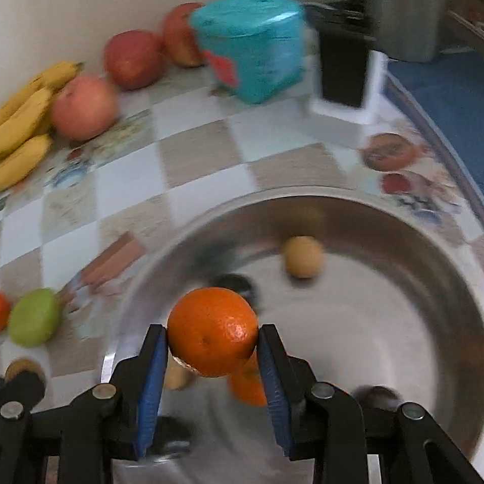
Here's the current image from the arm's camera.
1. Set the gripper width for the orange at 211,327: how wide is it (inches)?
1.4 in
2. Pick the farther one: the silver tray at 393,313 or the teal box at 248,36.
the teal box
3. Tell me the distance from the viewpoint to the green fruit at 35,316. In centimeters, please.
20.3 cm
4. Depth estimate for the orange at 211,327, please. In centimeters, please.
11.3 cm
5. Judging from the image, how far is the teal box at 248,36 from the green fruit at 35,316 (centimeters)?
26.7 cm
